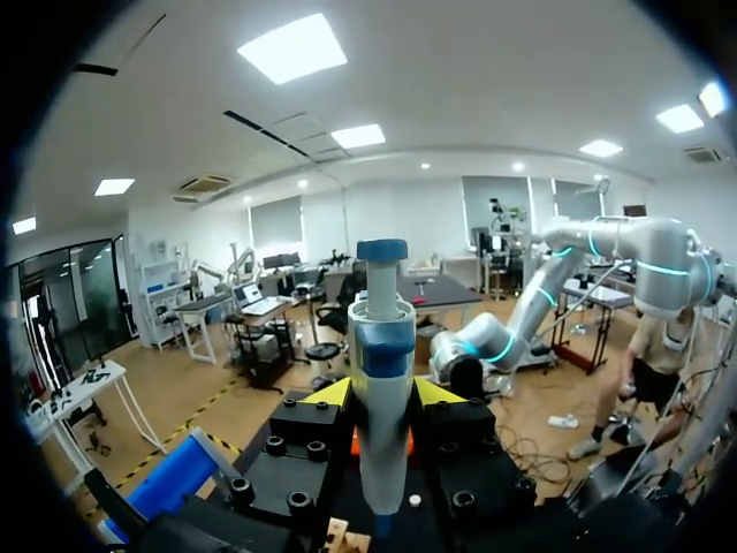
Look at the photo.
In camera coordinates, point (233, 395) has a depth of six feet.
In camera coordinates, point (507, 338) has a depth of two feet.
In camera coordinates, point (352, 125) has a depth of eight feet.
In camera coordinates, point (388, 99) has a depth of six feet.
